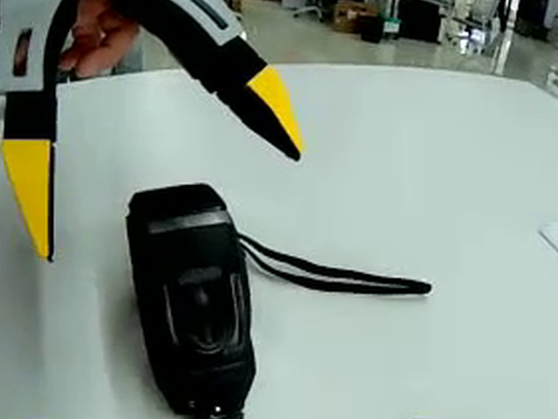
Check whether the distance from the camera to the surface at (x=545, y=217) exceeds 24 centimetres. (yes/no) Yes.
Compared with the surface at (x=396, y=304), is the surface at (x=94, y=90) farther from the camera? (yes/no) Yes.
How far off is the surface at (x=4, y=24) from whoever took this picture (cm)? 14.3
